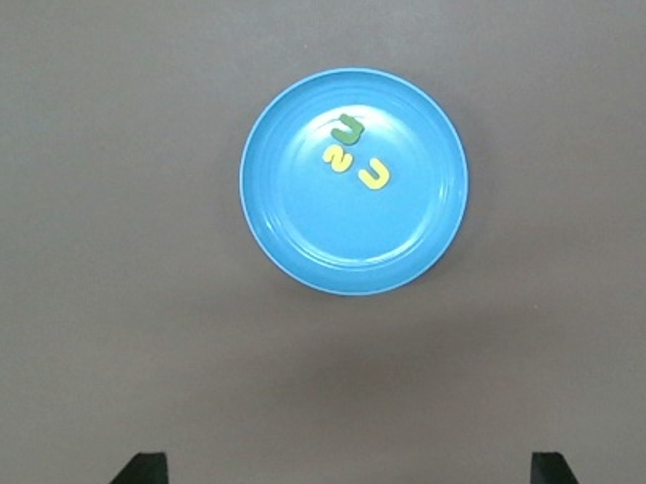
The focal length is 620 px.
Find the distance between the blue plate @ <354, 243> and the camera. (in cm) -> Around 55.9 centimetres.
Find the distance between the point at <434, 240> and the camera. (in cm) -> Around 54.2 centimetres.
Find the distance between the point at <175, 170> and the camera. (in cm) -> Around 56.9 centimetres.
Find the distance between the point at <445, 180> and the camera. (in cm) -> Around 53.7 centimetres.
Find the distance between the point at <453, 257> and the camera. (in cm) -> Around 56.1 centimetres.
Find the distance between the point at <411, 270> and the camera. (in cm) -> Around 54.6 centimetres.
